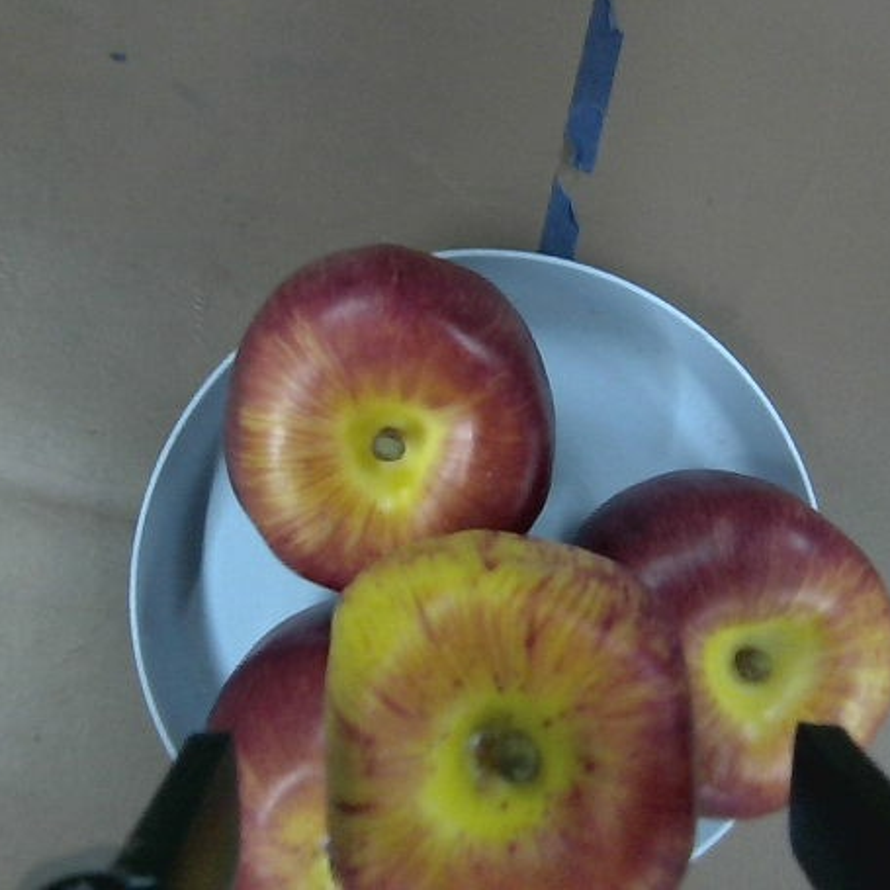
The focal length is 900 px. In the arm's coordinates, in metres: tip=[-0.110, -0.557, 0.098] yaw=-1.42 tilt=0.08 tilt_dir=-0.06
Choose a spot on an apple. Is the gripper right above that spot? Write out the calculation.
Apple: pixel (495, 714)
Going straight down, the gripper lands at: (511, 754)
Gap right in the picture ≈ -0.005 m
Gap up in the picture ≈ 0.018 m
Picture right, in the arm's axes = (cos(yaw), sin(yaw)) = (cos(-1.42), sin(-1.42)) = (0.150, -0.989)
Picture up, in the arm's axes = (-sin(yaw), cos(yaw)) = (0.989, 0.150)
Move = gap right × picture right + gap up × picture up = -0.005 × (0.150, -0.989) + 0.018 × (0.989, 0.150) = (0.017, 0.008) m
Goal = tip + move = (-0.110, -0.557) + (0.017, 0.008) = (-0.093, -0.549) m
Distance to move = √(0.017² + 0.008²) = 0.019 m
Lined up (within 0.02 m)? 0.019 < 0.02, so yes
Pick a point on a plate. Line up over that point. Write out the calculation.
Plate: pixel (652, 360)
Going straight down, the gripper lands at: (511, 754)
Gap right in the picture ≈ 0.045 m
Gap up in the picture ≈ 0.073 m
Picture right, in the arm's axes = (cos(yaw), sin(yaw)) = (cos(-1.42), sin(-1.42)) = (0.150, -0.989)
Picture up, in the arm's axes = (-sin(yaw), cos(yaw)) = (0.989, 0.150)
Move = gap right × picture right + gap up × picture up = 0.045 × (0.150, -0.989) + 0.073 × (0.989, 0.150) = (0.079, -0.034) m
Goal = tip + move = (-0.110, -0.557) + (0.079, -0.034) = (-0.031, -0.591) m
Distance to move = √(0.079² + (-0.034)²) = 0.086 m
Lined up before the move (within 0.02 m)? 0.086 ≥ 0.02, so no
